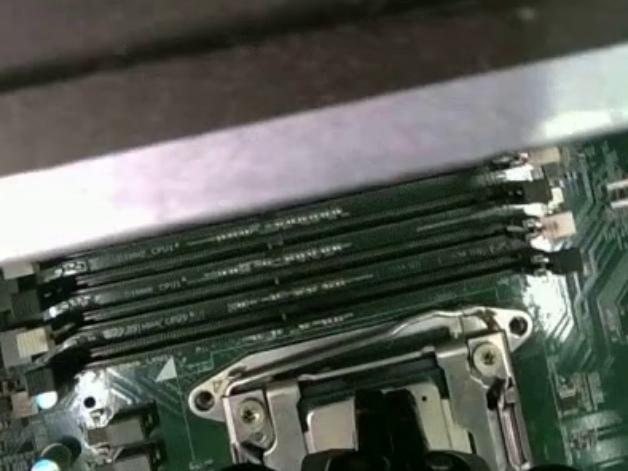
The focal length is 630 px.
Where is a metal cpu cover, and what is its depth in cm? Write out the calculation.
Pixel: (284, 401)
Edges: (192, 392), (518, 395)
Size in the image = √((518 - 192)² + (395 - 392)²) = 326 px
Physical size ≈ 9.4 cm
Depth = focal length × physical size / size in the image = 630 × 9.4 / 326 = 18.2 cm
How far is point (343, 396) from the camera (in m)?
0.179
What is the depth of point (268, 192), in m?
0.038
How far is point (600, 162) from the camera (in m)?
0.192
